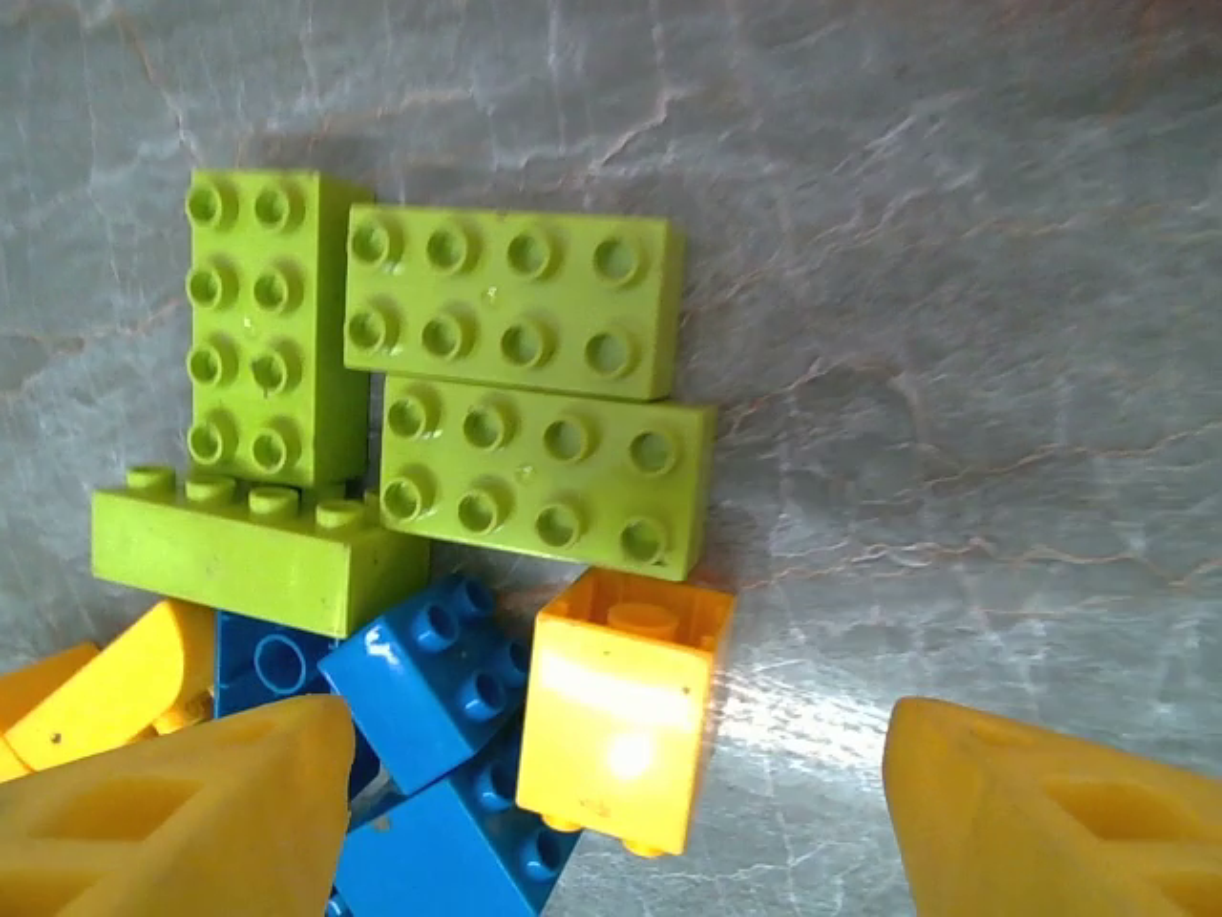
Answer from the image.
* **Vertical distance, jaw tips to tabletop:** 64 millimetres
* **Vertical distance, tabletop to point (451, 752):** 32 millimetres
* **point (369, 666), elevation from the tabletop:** 32 millimetres
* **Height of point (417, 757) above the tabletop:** 32 millimetres
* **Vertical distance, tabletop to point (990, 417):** 0 millimetres
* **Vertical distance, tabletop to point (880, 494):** 0 millimetres
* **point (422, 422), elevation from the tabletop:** 23 millimetres
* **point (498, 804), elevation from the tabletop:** 28 millimetres
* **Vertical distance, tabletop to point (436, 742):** 31 millimetres
